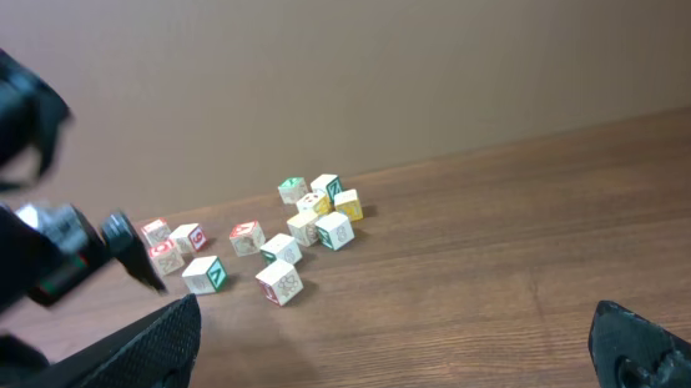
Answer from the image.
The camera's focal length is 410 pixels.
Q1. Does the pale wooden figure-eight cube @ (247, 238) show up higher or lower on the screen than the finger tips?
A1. In the picture, the pale wooden figure-eight cube @ (247, 238) appears higher than the finger tips.

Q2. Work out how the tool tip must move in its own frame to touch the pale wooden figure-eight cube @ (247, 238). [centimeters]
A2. Move the gripper 18.4 cm to the left, 21.0 cm down and 34.3 cm forward.

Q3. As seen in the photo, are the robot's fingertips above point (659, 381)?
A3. Yes.

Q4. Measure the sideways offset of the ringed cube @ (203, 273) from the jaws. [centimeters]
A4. 20.9 cm to the left, more or less.

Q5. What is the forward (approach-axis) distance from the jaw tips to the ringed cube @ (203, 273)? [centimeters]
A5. Looks like 27.8 cm.

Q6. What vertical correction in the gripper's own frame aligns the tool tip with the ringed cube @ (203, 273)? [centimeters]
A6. In gripper coordinates, the vertical correction needed to align with the ringed cube @ (203, 273) is 21.2 cm down.

